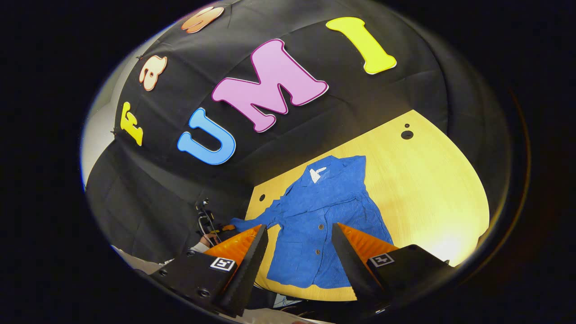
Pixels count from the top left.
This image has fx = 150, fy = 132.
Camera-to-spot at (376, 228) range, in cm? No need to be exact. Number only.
32
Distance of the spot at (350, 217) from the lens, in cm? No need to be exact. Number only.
41
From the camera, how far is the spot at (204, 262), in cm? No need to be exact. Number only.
6
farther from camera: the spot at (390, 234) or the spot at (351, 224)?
spot at (351, 224)
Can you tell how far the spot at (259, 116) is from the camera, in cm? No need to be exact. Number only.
52
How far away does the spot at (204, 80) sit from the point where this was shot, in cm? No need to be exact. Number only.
38
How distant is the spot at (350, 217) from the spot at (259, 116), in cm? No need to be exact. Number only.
53
